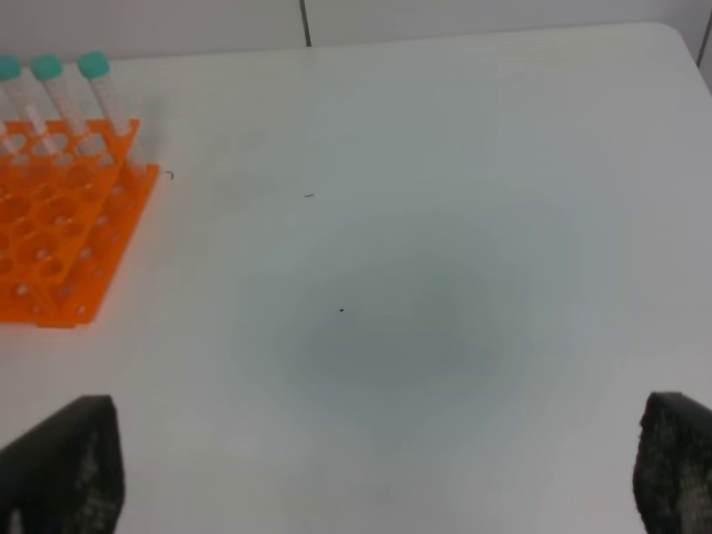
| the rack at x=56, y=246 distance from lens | 48.4 cm |
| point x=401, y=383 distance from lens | 43.7 cm |
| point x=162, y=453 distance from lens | 41.6 cm |
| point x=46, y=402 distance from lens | 44.9 cm |
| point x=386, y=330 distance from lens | 46.6 cm |
